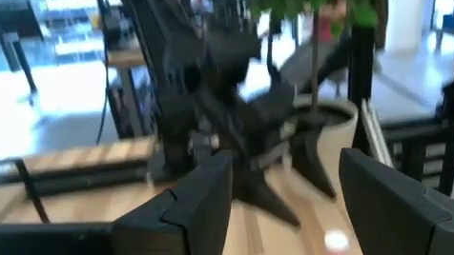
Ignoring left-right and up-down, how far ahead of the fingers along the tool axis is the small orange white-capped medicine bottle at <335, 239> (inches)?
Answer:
The gripper's remaining advance to be level with the small orange white-capped medicine bottle at <335, 239> is 7.3 in.
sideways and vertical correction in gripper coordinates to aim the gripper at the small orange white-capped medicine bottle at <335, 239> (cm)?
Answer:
To line the gripper up with the small orange white-capped medicine bottle at <335, 239> in its own frame, it should move 7.9 cm right and 20.5 cm down.
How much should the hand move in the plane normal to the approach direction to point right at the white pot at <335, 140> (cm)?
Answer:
The alignment correction needed for the white pot at <335, 140> in the tool frame is 10.4 cm right and 14.3 cm down.
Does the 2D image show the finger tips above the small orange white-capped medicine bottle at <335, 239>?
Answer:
Yes.
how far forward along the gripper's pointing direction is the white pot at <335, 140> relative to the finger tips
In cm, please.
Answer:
Counting only the direction the gripper points, the white pot at <335, 140> is ahead of the jaw tips by 31.6 cm.
